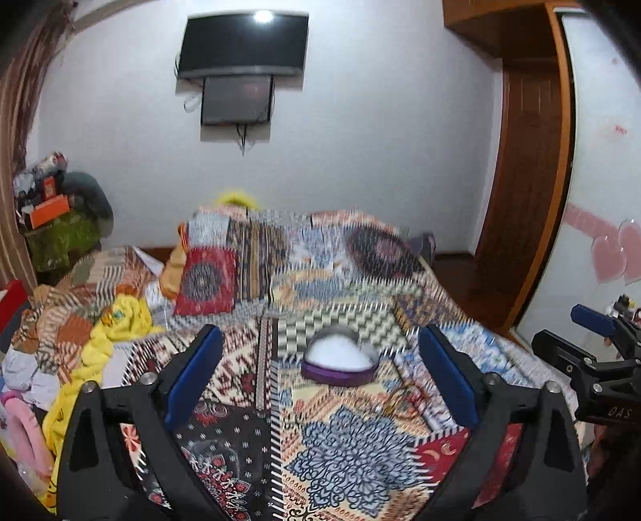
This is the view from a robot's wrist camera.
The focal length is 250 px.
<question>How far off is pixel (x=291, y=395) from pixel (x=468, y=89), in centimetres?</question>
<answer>Approx. 224.9 centimeters</answer>
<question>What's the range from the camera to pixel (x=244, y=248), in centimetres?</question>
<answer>Approx. 66.9 centimeters</answer>
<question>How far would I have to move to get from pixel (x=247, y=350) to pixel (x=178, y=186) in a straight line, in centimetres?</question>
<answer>Approx. 134.8 centimeters</answer>
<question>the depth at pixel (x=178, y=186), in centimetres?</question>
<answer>Approx. 127.9 centimeters</answer>
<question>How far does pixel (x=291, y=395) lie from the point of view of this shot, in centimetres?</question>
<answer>Approx. 27.1 centimeters</answer>
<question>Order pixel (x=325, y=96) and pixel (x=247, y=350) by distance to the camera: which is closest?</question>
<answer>Pixel (x=247, y=350)</answer>
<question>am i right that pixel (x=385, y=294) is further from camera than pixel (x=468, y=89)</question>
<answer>No</answer>
